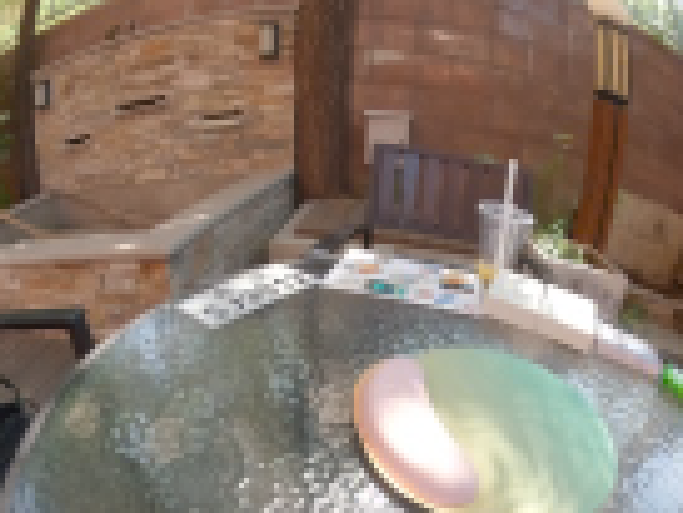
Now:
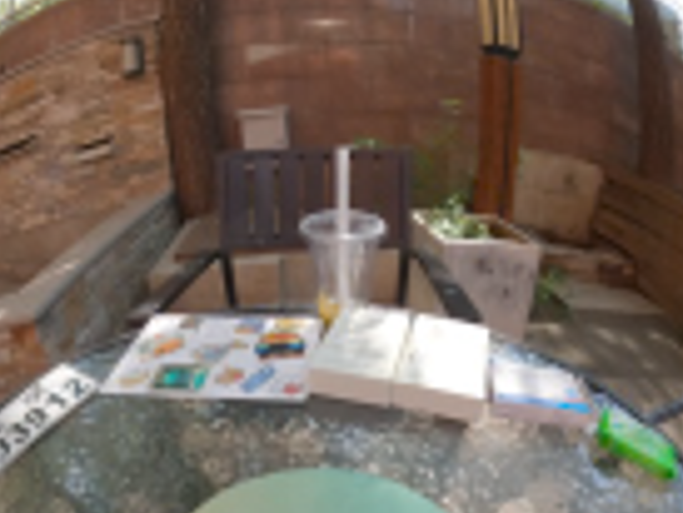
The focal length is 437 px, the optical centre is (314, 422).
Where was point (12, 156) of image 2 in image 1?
[137, 111]
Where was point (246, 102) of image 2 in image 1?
[372, 102]
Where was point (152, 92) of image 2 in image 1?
[285, 76]
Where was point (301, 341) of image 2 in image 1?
[470, 285]
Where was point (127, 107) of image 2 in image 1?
[259, 85]
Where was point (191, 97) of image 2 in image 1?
[323, 87]
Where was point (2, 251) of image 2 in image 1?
[114, 198]
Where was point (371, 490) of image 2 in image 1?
[529, 367]
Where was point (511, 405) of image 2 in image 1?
[608, 347]
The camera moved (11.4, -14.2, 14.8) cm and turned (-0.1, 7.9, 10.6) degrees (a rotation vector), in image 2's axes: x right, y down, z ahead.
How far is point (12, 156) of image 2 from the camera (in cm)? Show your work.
Match in image 1: (137, 111)
Lens distortion: too large to triangulate
Depth ~ 222.6 cm
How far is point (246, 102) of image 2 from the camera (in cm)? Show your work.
Match in image 1: (372, 102)
Lens distortion: too large to triangulate
Depth ~ 239.4 cm
